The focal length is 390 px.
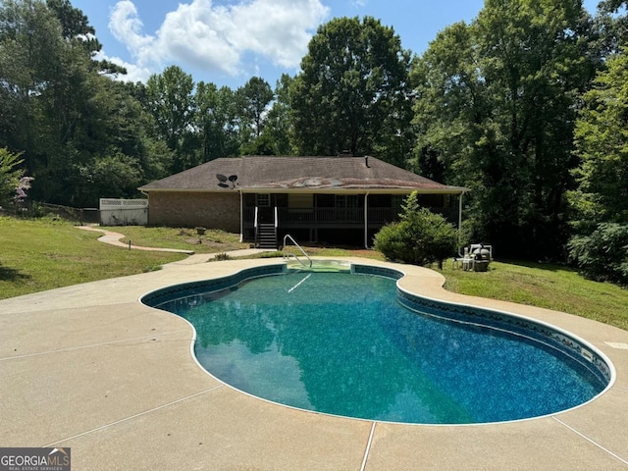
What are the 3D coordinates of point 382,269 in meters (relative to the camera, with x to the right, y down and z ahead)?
(2.41, 1.20, 13.74)

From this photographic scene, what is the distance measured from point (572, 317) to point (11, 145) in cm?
4104

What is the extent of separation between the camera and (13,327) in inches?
255

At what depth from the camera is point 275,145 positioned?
1722 inches

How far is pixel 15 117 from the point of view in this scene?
3278cm

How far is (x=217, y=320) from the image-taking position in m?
8.58

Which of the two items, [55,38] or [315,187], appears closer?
[315,187]

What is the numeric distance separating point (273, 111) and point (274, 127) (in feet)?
7.23

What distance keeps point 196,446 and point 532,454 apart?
111 inches

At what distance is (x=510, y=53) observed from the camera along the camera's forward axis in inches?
911

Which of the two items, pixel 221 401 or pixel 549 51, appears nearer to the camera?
pixel 221 401

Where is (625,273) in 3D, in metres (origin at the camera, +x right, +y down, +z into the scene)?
(12.34, 1.50, 15.41)

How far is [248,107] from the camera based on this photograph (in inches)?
2181

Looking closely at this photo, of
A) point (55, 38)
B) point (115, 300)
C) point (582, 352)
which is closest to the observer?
point (582, 352)

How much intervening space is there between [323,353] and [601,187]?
57.0ft

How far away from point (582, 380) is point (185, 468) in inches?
220

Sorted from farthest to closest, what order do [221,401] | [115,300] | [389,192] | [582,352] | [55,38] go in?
[55,38], [389,192], [115,300], [582,352], [221,401]

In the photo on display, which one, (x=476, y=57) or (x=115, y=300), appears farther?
(x=476, y=57)

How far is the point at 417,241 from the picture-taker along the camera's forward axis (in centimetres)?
1449

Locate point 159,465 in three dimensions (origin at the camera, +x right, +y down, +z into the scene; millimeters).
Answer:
(-1209, 1799, 3041)

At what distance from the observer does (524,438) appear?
11.7ft

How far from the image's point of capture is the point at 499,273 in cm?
1450

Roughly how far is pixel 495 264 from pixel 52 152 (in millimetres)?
35305
